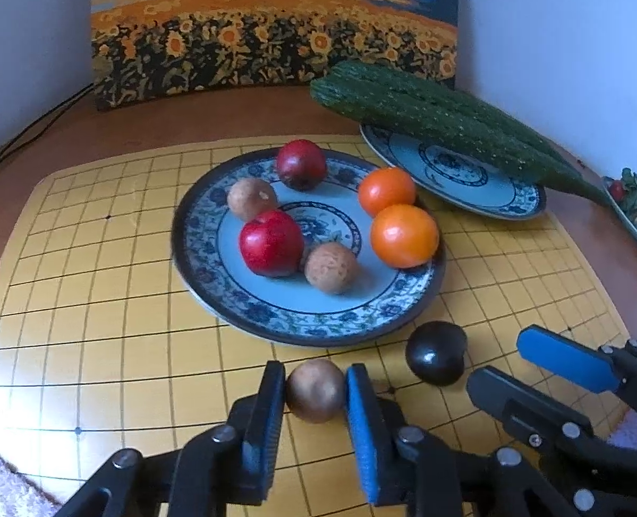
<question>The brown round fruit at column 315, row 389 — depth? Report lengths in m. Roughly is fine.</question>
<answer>0.10 m, roughly.</answer>
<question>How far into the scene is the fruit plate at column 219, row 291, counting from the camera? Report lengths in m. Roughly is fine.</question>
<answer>About 0.14 m from the camera.</answer>
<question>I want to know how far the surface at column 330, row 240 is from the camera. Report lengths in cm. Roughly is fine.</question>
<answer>I'd estimate 18 cm.</answer>
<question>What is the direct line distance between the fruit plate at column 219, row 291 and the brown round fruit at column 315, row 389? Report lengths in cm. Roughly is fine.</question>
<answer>approx 7 cm</answer>
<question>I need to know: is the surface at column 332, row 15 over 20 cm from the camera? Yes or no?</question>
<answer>yes</answer>
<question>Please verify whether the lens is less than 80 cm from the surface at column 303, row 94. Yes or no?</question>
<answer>yes</answer>
